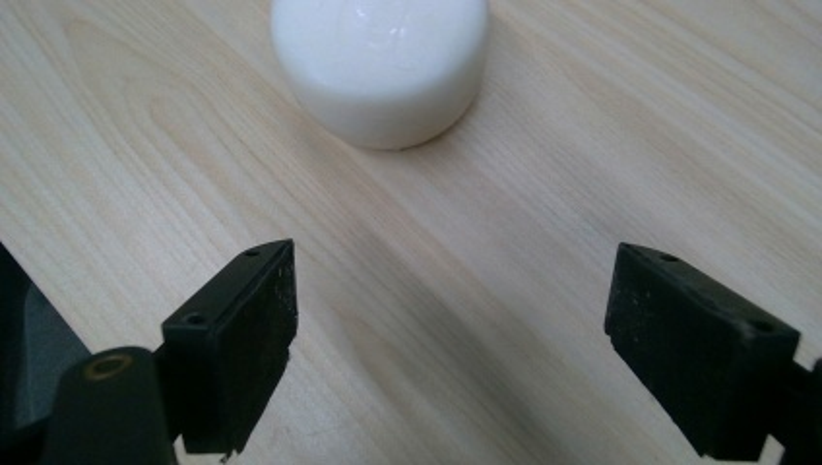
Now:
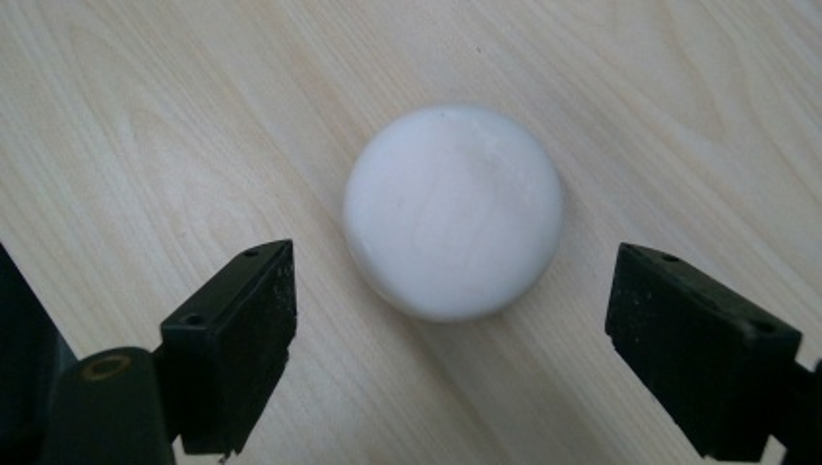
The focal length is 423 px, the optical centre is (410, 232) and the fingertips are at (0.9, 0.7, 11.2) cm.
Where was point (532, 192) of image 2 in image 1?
out of view
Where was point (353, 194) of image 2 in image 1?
[279, 30]
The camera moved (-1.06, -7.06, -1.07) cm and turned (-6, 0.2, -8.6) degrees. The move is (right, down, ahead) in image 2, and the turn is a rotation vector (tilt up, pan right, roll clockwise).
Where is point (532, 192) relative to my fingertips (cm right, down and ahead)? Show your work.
Same point in image 1: out of view, so can't triangulate
Estimated depth ≈ 11.8 cm
Right of the camera = (x - centre x) * depth / focal length = (532 - 410) * 11.8 / 423 = 3.4 cm
Down from the camera = (y - centre y) * depth / focal length = (192 - 232) * 11.8 / 423 = -1.1 cm
Offset = (right, down, depth) - fingertips = (3.4, -1.1, 11.8) - (0.9, 0.7, 11.2) = (2.5, -1.8, 0.6) cm
Between the fingers? maybe
